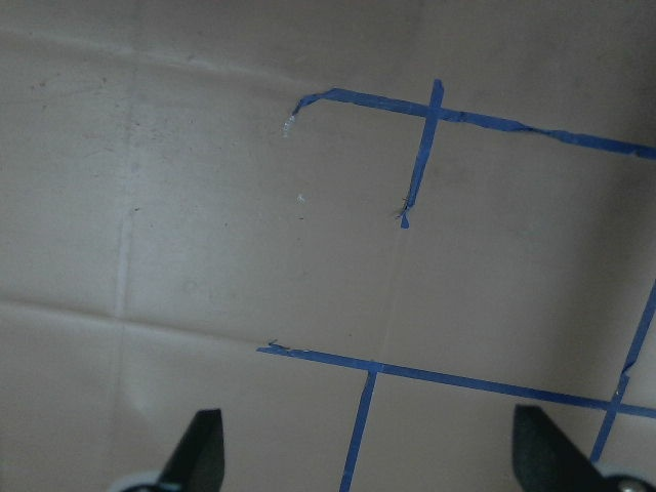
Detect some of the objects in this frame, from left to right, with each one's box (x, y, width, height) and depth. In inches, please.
1. blue tape strip: [292, 88, 364, 72], 15.9 in
2. blue tape strip: [339, 371, 38, 121], 18.5 in
3. blue tape strip: [401, 79, 43, 150], 16.0 in
4. blue tape strip: [590, 281, 66, 180], 18.4 in

